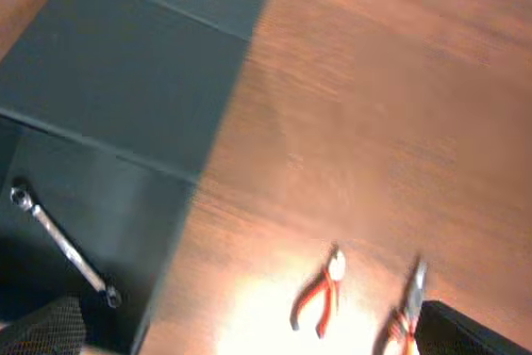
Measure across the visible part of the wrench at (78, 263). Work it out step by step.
Actual size ≈ 17.1 cm
Edge pixels: (12, 186), (116, 306)
Size in pixels = √((116 − 12)² + (306 − 186)²) = 159 px
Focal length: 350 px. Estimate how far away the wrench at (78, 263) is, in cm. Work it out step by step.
Depth = focal length × actual size ÷ size in pixels = 350 × 17.1 ÷ 159 = 37.6 cm
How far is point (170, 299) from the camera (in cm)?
40.2
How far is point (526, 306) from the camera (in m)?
0.459
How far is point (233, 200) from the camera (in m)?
0.402
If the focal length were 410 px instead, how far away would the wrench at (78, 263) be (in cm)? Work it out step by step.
Depth = focal length × actual size ÷ size in pixels = 410 × 17.1 ÷ 159 = 44.1 cm
